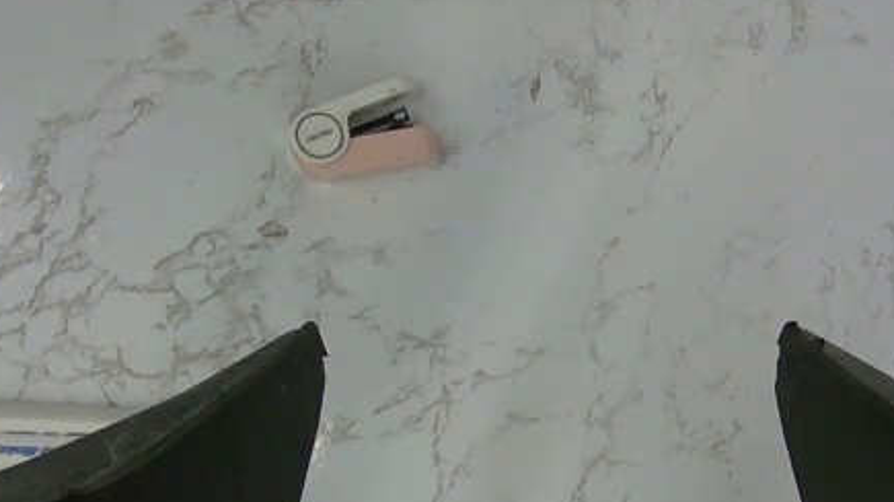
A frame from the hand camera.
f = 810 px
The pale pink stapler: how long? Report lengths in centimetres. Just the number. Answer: 5.6
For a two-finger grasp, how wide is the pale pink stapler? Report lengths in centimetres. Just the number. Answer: 3.6
